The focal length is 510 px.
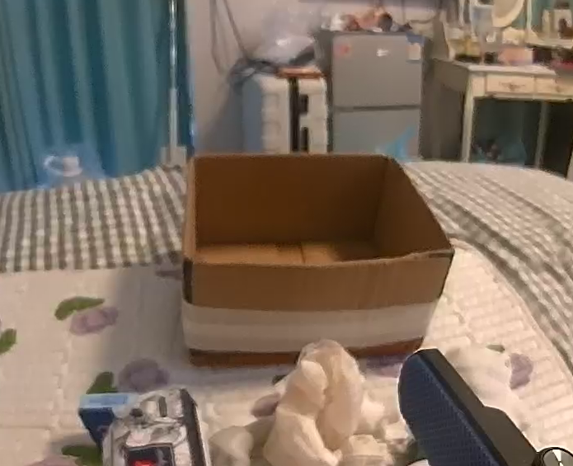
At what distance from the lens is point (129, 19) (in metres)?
2.05

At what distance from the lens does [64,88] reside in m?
2.09

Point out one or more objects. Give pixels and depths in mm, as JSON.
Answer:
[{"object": "open cardboard box", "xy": [311, 265], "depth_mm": 376}]

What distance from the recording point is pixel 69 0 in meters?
1.93

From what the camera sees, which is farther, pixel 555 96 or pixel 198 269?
pixel 555 96

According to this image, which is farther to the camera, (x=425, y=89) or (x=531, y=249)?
(x=425, y=89)

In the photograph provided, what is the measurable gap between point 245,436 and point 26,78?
2182mm

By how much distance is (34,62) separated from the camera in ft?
6.57

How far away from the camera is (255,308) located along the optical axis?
0.39 meters

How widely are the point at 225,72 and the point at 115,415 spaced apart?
2051 millimetres

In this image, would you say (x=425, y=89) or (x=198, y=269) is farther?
(x=425, y=89)

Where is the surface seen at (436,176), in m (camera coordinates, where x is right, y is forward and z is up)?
(0.240, 0.780, 0.085)

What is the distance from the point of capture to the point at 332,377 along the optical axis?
0.33 meters

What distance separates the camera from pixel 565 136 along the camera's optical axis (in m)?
2.30

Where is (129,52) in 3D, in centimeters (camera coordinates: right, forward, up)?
(-68.6, 211.2, 81.6)

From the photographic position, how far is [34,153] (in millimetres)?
2149

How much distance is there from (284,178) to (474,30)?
6.747ft

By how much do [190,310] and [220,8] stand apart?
6.506 feet
